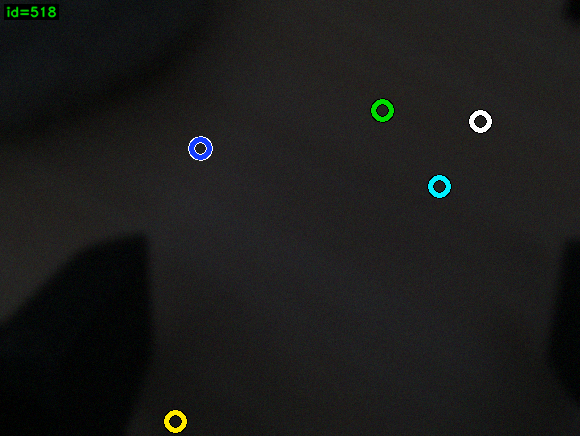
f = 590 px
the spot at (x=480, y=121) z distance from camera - 135 mm
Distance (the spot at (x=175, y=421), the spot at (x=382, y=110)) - 80 mm
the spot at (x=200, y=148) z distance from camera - 131 mm
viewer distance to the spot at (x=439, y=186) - 127 mm
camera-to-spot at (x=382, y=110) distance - 136 mm
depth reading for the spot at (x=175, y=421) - 105 mm
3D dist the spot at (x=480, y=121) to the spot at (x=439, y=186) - 21 mm
